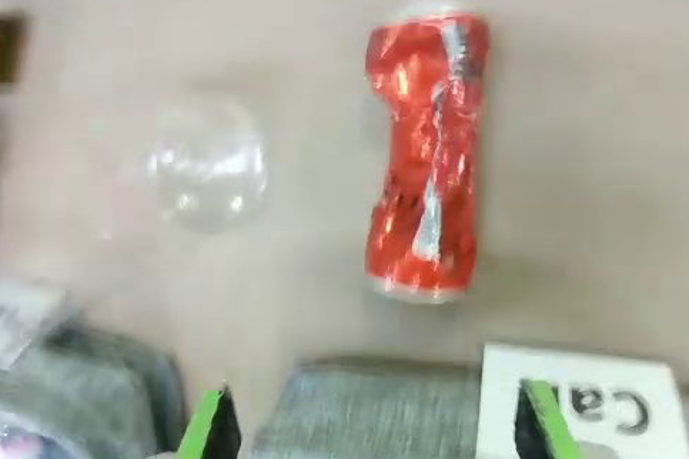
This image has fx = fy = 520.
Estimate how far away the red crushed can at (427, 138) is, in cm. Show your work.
Physical size ≈ 12.2 cm
Edges: (427, 16), (427, 301)
Size in the image = 301 - 16 = 285 px
Depth = focal length × physical size / size in the image = 520 × 12.2 / 285 = 22.3 cm
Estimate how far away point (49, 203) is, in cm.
31.5
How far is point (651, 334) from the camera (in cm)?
25.7
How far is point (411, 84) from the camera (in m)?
0.21
